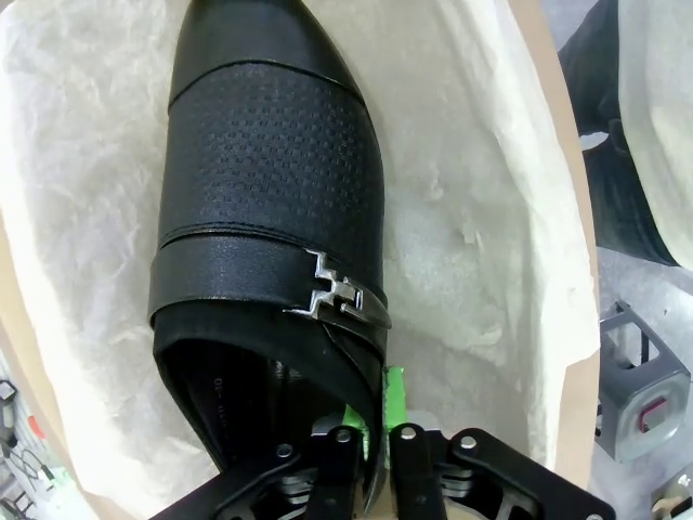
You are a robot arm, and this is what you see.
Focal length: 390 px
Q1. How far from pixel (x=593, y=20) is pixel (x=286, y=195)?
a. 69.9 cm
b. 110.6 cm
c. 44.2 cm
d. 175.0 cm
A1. c. 44.2 cm

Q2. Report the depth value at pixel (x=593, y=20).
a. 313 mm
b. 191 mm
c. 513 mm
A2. a. 313 mm

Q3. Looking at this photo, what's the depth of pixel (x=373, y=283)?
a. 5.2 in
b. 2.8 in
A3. a. 5.2 in

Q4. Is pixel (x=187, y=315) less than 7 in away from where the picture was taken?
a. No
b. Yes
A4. b. Yes

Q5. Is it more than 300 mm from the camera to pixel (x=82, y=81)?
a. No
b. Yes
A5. a. No

